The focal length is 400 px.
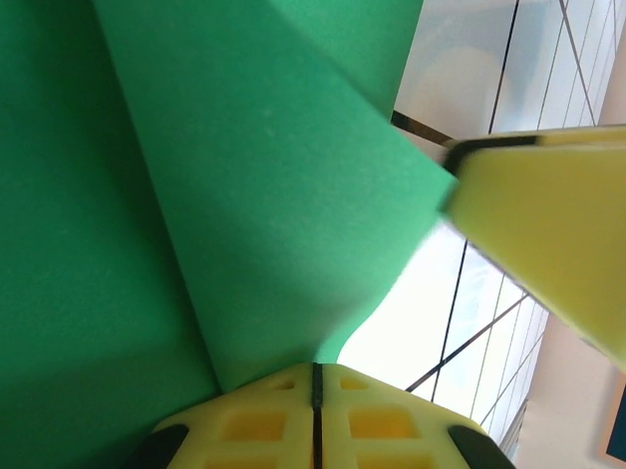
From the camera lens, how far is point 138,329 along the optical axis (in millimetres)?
61

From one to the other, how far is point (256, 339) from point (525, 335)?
0.436 metres

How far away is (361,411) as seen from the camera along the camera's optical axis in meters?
0.070

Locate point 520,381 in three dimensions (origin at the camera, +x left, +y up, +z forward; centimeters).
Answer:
(-26.3, -18.7, 49.3)

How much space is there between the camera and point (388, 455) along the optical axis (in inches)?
2.26

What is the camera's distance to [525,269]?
0.071 m

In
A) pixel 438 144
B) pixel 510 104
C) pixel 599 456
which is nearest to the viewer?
pixel 438 144

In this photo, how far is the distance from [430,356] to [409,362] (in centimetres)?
2.4

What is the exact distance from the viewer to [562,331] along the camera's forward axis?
59.5 centimetres

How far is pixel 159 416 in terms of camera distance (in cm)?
6.7

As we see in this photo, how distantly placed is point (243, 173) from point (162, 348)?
0.032 meters

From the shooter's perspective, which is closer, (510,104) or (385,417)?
(385,417)

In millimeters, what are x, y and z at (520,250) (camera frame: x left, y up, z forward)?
(-38, -3, 72)

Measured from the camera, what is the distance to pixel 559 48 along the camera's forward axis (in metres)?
0.251

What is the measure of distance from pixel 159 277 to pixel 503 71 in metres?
0.173

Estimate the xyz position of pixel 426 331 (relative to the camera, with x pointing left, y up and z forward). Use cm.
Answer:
(-4.7, -4.1, 16.5)

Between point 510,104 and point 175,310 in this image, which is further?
point 510,104

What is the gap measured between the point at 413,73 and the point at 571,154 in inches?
2.23

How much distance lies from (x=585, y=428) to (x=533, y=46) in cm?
62.8

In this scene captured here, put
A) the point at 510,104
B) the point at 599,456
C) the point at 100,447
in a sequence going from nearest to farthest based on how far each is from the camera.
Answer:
1. the point at 100,447
2. the point at 510,104
3. the point at 599,456

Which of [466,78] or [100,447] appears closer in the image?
[100,447]

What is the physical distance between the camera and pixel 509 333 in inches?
13.33

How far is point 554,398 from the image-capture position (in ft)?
2.000
